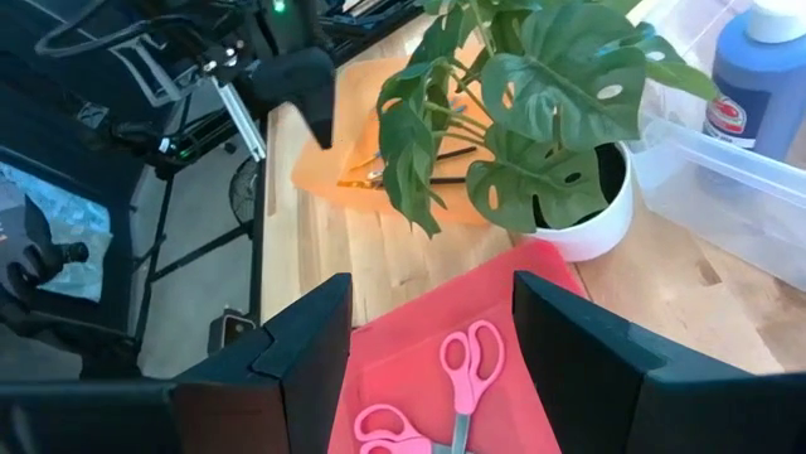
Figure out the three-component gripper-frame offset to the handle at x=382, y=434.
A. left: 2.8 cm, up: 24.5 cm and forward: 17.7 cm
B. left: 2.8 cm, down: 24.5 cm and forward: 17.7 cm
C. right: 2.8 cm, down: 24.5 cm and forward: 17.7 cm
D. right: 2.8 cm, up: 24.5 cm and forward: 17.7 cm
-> B. left: 2.8 cm, down: 24.5 cm and forward: 17.7 cm
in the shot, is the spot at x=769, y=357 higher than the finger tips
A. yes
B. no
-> B. no
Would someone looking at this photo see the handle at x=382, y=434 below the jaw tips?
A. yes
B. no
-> A. yes
